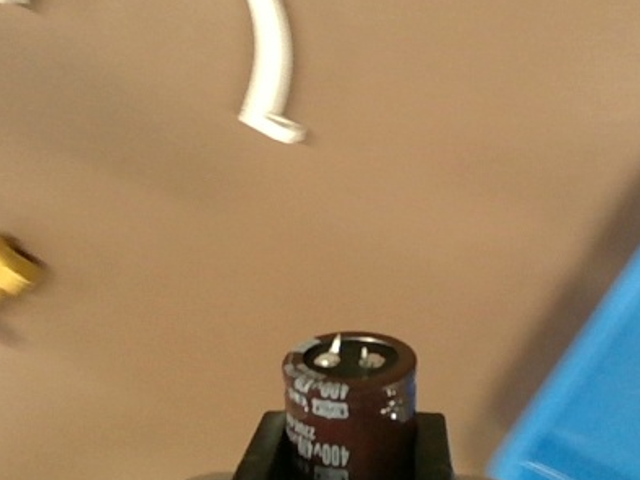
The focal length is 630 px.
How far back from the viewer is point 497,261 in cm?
37.7

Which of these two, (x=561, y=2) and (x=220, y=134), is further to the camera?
(x=220, y=134)

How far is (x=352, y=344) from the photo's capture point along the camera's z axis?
14.9 centimetres

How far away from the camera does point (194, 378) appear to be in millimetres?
441

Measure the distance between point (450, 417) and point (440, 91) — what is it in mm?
214

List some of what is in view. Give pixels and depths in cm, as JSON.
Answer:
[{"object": "dark capacitor", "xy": [349, 449], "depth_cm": 12.9}]

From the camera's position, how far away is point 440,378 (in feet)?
1.343

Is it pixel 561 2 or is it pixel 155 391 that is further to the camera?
pixel 155 391

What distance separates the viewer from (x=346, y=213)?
0.385 m

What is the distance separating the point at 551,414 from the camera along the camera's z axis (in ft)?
1.217

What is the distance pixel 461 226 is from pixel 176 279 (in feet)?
0.607

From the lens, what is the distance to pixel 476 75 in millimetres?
345

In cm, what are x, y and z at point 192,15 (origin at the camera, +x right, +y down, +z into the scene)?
(-7.1, -12.7, 36.3)

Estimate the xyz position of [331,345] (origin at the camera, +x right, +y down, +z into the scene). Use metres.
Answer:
(0.003, 0.025, 0.149)

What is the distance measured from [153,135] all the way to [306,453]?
11.56 inches

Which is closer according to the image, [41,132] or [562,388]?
[562,388]

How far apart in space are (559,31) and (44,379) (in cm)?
40.5

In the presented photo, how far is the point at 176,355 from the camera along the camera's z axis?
1.435 ft
